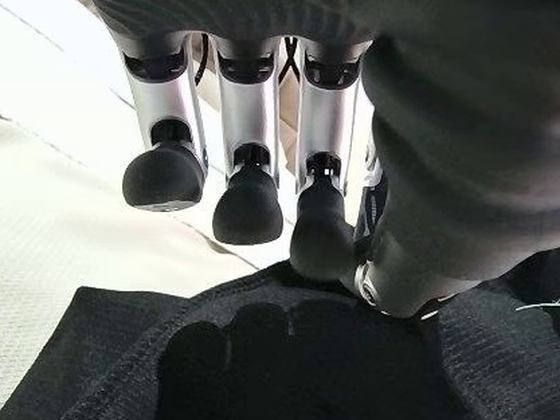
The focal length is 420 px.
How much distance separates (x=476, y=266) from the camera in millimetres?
79

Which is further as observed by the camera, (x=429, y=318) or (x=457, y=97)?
(x=429, y=318)

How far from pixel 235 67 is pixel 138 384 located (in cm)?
9.9

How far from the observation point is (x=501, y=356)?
118 millimetres

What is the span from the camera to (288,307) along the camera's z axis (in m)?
0.127

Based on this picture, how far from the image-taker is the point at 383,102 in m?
0.070

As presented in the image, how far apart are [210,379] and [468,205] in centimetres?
7.6

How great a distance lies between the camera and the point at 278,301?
0.129 m

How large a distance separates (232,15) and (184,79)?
0.170ft

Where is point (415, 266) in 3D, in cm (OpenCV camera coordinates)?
(2.9, 1.2, 9.0)

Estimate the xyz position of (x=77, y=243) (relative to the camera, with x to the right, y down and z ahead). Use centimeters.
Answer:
(-12.9, 2.2, 26.7)

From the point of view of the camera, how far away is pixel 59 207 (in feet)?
0.951

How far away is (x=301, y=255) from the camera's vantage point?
0.412 feet

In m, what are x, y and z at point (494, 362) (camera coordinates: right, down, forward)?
(0.061, 0.044, 0.116)

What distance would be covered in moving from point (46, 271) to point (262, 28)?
0.656 feet

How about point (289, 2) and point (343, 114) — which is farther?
point (343, 114)

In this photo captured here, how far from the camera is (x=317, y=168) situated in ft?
0.507

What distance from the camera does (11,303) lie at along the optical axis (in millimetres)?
195

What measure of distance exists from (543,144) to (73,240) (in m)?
0.270

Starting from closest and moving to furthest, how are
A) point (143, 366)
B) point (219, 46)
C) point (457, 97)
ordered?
point (457, 97), point (143, 366), point (219, 46)

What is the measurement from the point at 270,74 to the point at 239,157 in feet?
0.101

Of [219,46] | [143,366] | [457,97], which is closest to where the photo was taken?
[457,97]

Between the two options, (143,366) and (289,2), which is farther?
(143,366)
